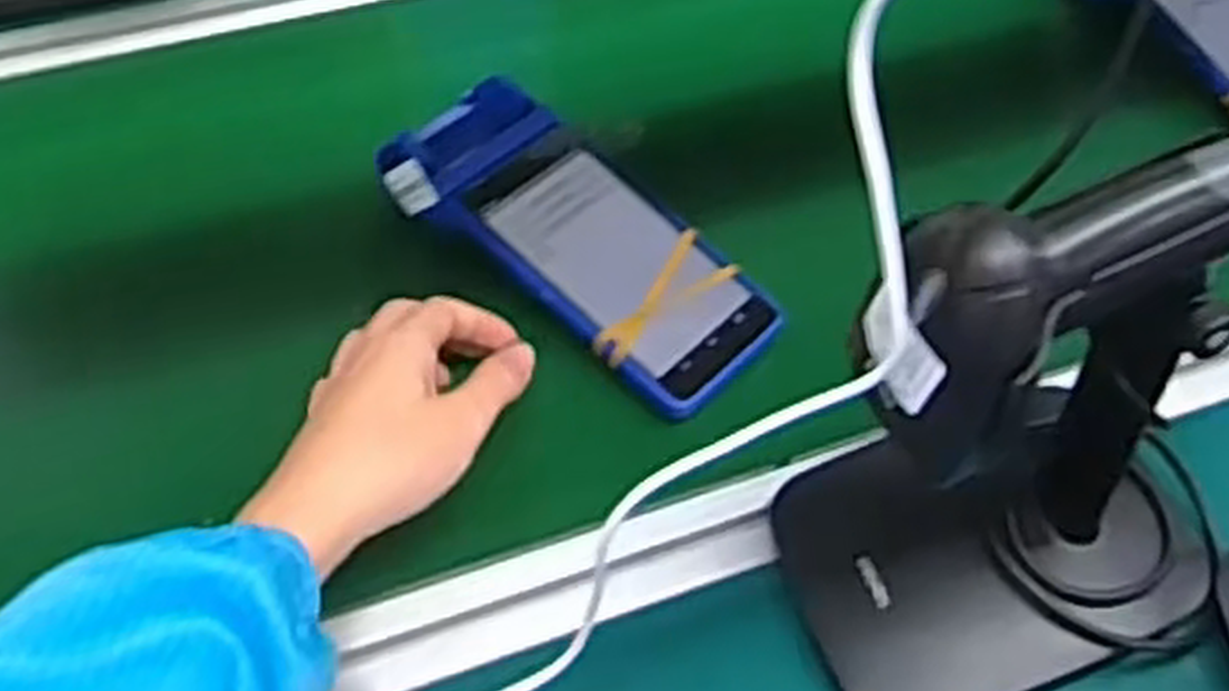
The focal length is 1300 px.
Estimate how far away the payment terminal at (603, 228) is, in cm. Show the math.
Edge pixels: (427, 123), (746, 368)
Physical span ~ 20.5 cm
Apparent span = sqrt((746 - 427)**2 + (368 - 123)**2) = 402 px
Depth = focal length * physical span / apparent span = 1300 * 20.5 / 402 = 66.3 cm
